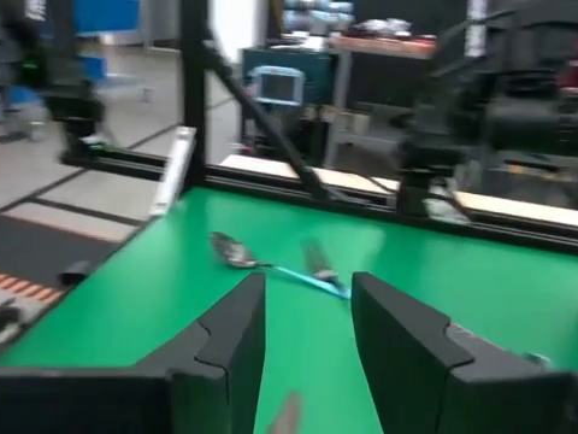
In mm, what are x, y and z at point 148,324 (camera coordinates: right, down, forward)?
(-138, 106, 374)

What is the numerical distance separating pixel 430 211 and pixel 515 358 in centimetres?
56.9

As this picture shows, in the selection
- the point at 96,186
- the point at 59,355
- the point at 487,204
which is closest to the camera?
the point at 59,355

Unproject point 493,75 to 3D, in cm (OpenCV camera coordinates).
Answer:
(19.3, -13.5, 37.6)

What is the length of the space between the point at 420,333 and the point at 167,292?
386 mm

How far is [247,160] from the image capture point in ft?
2.444

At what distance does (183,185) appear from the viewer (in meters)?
0.635

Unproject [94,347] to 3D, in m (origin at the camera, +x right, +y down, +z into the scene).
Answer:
(-0.177, 0.119, 0.343)

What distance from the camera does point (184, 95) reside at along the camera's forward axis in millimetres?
580

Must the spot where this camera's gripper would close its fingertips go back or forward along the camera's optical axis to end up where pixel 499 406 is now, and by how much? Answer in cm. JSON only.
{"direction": "back", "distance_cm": 6.0}

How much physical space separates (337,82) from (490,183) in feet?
3.476

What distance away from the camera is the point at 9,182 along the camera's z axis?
7.460 feet

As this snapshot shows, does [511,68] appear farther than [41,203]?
No

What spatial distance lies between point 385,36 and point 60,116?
209.7 cm

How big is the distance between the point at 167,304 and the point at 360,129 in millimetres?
2369

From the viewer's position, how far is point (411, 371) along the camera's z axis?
0.071 metres

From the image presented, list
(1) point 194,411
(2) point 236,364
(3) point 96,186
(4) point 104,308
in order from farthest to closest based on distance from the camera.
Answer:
1. (3) point 96,186
2. (4) point 104,308
3. (2) point 236,364
4. (1) point 194,411

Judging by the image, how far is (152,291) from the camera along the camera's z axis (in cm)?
41.8

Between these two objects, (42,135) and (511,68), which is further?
(42,135)

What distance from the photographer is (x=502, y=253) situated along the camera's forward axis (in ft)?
1.830

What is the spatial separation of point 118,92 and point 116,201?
249.3cm

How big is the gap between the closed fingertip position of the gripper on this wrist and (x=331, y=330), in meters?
0.303

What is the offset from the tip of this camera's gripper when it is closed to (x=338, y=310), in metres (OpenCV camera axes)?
(0.048, 0.082, 0.313)

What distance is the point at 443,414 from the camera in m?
0.061

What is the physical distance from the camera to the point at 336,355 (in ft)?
1.209

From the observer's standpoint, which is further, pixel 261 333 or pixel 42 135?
pixel 42 135

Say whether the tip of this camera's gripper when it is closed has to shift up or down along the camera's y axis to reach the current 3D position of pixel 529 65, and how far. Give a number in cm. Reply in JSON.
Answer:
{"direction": "up", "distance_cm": 15.2}
